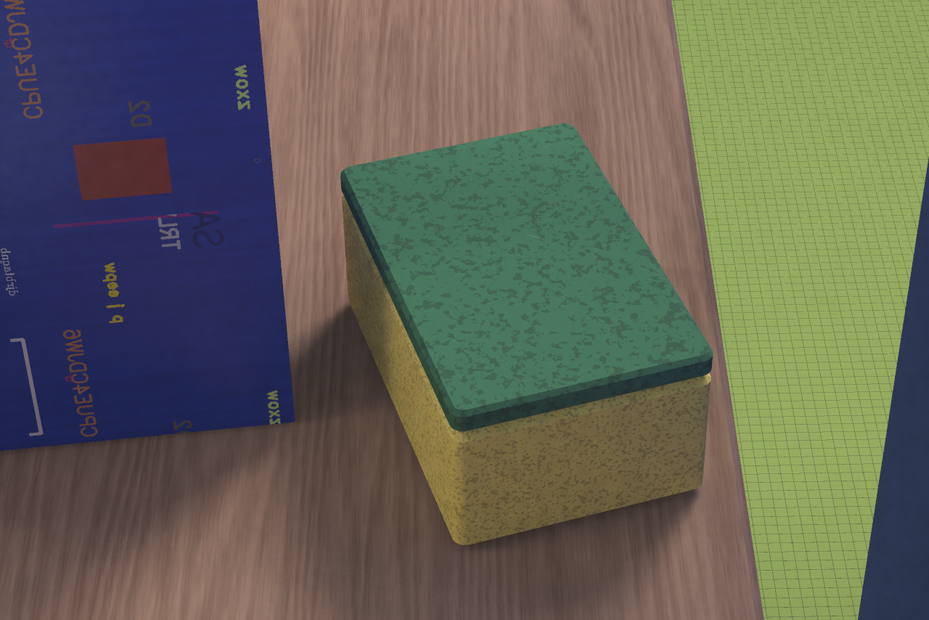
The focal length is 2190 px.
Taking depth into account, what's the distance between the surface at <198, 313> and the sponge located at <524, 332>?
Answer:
Roughly 7.1 centimetres
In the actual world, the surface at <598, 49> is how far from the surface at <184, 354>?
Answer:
Roughly 18.4 centimetres
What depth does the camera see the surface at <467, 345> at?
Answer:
Roughly 45.5 centimetres
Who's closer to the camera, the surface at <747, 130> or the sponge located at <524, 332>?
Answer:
The sponge located at <524, 332>
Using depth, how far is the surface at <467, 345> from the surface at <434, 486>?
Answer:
Roughly 3.6 centimetres
